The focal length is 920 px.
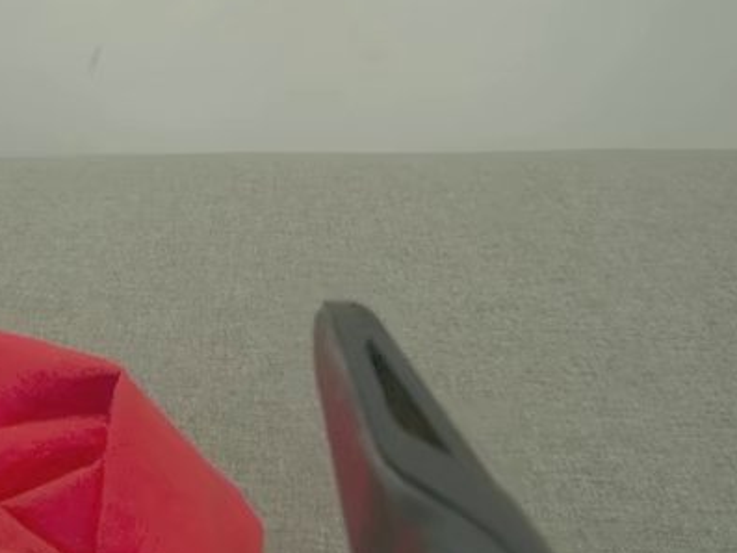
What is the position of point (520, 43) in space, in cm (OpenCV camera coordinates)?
(9.0, -14.2, 58.0)

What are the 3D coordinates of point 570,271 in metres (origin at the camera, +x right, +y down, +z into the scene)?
(0.073, -0.002, 0.364)

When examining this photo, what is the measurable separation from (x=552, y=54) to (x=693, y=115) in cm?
9.8

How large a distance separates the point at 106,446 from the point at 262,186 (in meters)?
0.229

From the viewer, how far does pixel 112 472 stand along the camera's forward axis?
194 mm

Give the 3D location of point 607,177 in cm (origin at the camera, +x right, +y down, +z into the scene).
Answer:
(10.5, -4.5, 44.4)

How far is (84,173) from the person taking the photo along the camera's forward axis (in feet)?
1.370

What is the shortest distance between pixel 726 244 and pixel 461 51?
23.6cm

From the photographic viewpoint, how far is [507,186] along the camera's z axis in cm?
42.9

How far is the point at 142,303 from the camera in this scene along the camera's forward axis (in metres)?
0.321

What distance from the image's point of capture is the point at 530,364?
313mm

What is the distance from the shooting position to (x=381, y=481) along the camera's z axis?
0.089 m

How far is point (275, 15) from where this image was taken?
55.7 cm

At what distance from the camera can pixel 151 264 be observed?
344 mm

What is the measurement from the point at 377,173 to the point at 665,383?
0.167 meters

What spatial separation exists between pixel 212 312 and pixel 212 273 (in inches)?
1.02

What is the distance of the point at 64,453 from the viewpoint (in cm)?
20.3
